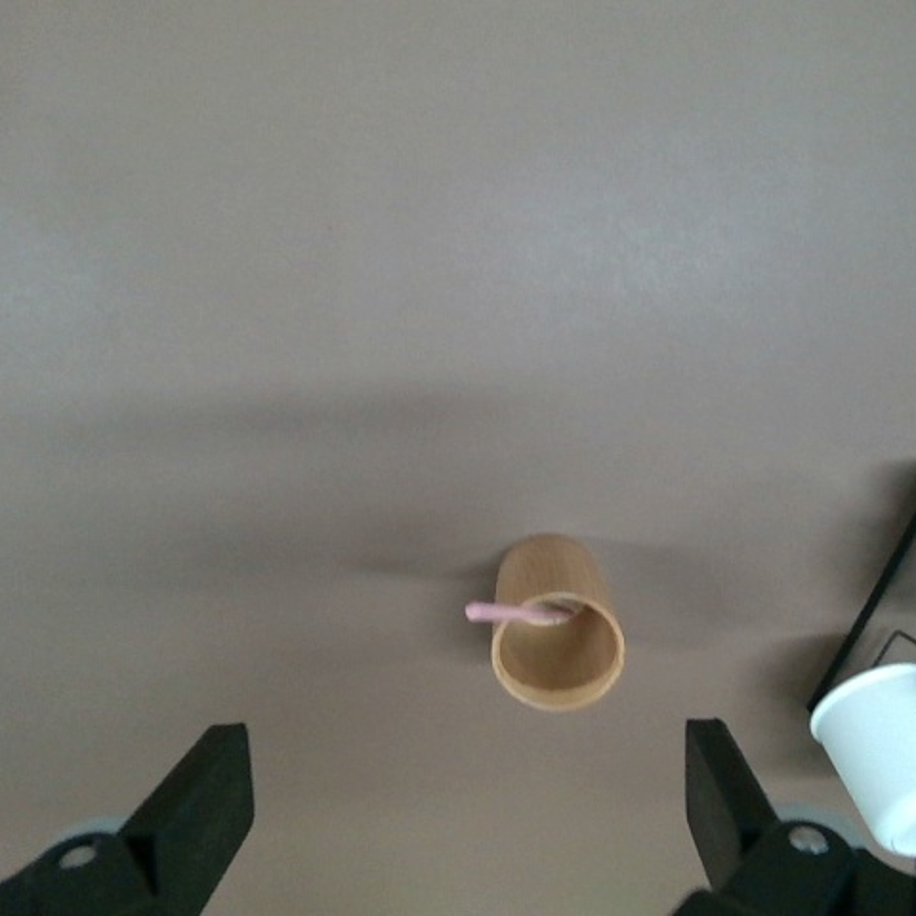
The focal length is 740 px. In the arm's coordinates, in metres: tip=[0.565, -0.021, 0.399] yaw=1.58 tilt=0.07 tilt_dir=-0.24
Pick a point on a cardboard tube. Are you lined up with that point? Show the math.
Cardboard tube: pixel (560, 666)
Going straight down, the gripper lands at: (509, 442)
Offset right in the picture ≈ 0.034 m
Offset up in the picture ≈ -0.142 m
Picture right, in the arm's axes = (cos(yaw), sin(yaw)) = (cos(1.58), sin(1.58)) = (-0.009, 1.000)
Picture up, in the arm's axes = (-sin(yaw), cos(yaw)) = (-1.000, -0.009)
Move = offset right * picture right + offset up * picture up = 0.034 * (-0.009, 1.000) + (-0.142) * (-1.000, -0.009) = (0.142, 0.035) m
Target = tip + move = (0.565, -0.021) + (0.142, 0.035) = (0.707, 0.014) m
Length of the move = sqrt(0.142^2 + 0.035^2) = 0.146 m
Lined up (within 0.02 m)? 0.146 >= 0.02, so no
